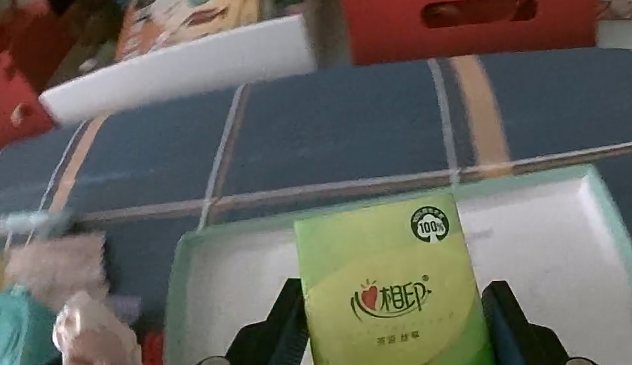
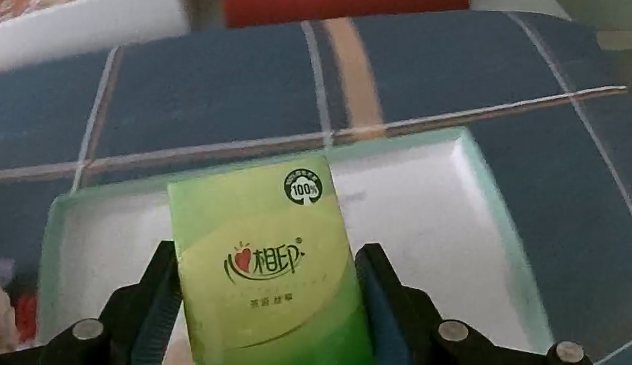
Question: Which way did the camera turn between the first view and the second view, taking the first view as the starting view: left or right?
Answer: Right.

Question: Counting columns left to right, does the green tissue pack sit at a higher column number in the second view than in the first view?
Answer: No.

